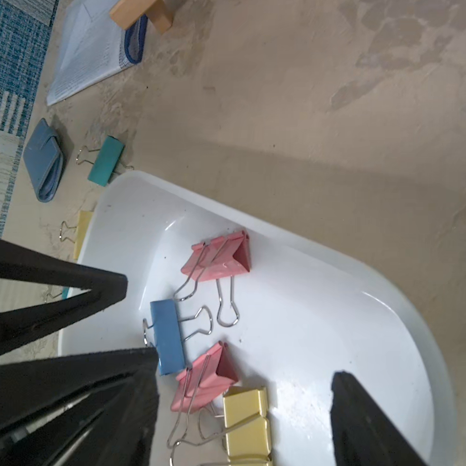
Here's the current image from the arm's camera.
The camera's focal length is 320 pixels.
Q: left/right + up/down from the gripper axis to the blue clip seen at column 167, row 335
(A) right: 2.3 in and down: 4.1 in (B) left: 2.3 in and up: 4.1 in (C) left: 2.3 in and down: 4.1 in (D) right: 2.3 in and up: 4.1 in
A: C
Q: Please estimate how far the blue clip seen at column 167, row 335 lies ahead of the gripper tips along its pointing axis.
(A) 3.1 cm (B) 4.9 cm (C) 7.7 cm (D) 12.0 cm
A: D
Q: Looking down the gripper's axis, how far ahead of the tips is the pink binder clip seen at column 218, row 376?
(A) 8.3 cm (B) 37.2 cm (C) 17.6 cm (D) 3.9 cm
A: A
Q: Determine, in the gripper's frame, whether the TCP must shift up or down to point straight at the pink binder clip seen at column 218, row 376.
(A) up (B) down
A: B
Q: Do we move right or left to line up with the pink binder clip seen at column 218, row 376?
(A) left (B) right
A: A
